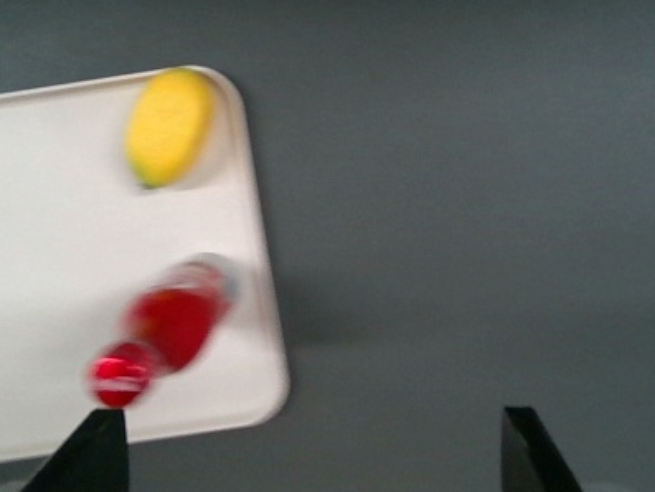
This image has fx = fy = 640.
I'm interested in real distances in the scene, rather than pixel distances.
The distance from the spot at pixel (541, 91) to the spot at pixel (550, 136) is 33 mm.
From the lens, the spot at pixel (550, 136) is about 454 mm away.
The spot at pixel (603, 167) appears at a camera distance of 458 mm.
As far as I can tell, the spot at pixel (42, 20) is 440 mm from the camera.
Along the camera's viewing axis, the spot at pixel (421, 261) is 469 mm out.
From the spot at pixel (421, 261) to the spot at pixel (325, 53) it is 166 mm.
